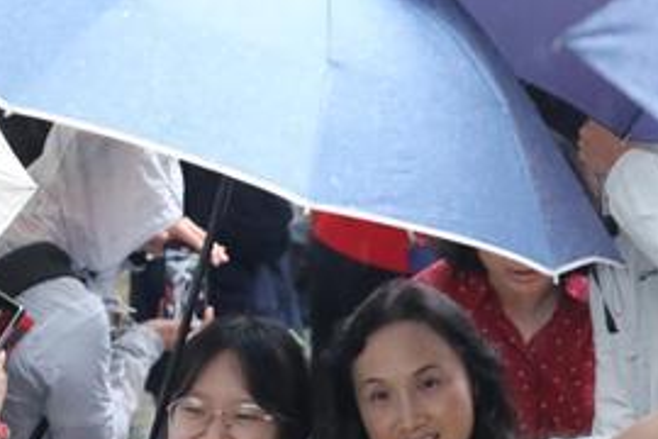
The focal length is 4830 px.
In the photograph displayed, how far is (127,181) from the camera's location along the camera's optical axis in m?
11.4

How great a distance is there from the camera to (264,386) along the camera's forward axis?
8.29 metres

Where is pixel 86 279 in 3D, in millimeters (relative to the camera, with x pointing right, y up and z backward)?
(-575, -142, -11485)

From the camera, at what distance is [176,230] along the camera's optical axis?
42.1 ft

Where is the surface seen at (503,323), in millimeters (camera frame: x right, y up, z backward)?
(401, -238, -11112)

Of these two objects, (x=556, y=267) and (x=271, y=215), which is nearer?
(x=556, y=267)

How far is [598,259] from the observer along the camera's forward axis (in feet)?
24.1

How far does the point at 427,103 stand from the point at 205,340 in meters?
1.31

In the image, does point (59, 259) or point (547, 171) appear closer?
point (547, 171)

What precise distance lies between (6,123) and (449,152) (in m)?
4.32

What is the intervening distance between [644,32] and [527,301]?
18.9 feet

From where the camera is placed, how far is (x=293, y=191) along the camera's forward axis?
21.3ft

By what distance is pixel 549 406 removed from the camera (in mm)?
11071

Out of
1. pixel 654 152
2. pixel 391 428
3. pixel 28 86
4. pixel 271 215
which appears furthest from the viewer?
pixel 271 215

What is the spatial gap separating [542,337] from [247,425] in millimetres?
2969

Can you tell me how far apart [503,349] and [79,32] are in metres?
4.32

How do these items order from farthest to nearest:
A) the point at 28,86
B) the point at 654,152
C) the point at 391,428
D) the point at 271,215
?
the point at 271,215, the point at 654,152, the point at 391,428, the point at 28,86

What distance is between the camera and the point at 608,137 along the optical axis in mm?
10278

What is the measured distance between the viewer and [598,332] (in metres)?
10.2

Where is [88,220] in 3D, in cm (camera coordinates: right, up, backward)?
(-56, 0, -1130)

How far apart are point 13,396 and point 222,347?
7.58 ft

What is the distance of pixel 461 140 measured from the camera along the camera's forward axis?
7130mm
